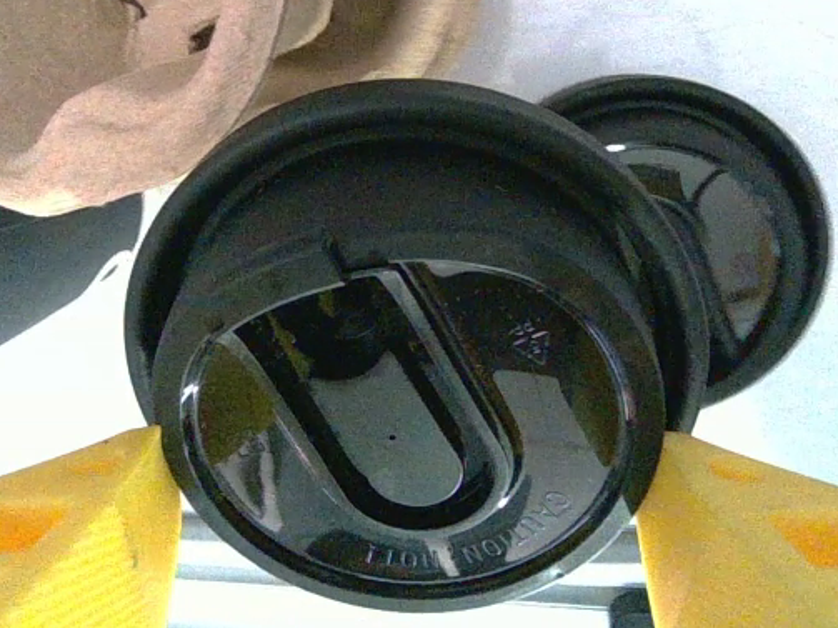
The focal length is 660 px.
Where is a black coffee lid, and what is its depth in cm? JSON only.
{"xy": [417, 330], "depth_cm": 8.1}
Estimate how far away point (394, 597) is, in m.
0.101
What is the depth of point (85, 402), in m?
0.257
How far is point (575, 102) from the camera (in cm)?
16.5
